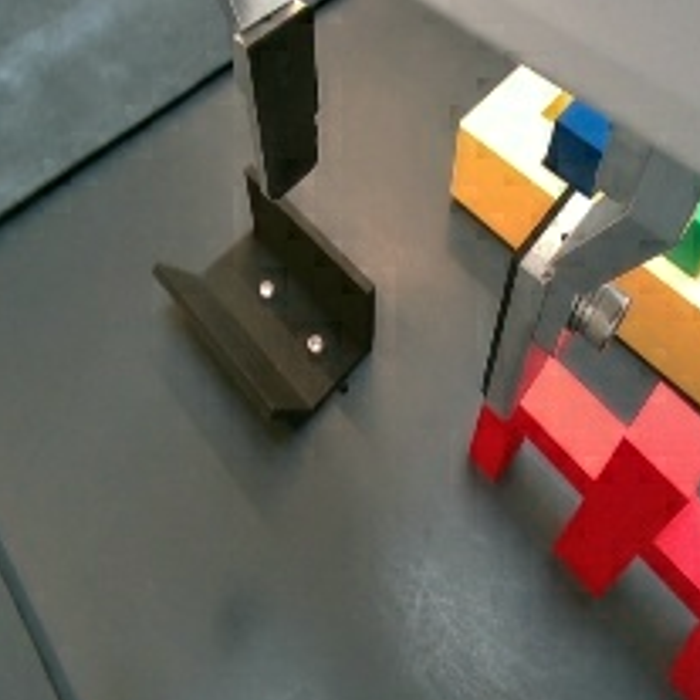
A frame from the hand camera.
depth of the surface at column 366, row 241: 403 mm.
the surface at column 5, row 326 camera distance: 375 mm.
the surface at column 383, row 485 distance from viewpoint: 315 mm.
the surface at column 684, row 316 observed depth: 311 mm.
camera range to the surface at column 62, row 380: 354 mm.
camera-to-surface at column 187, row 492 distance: 317 mm.
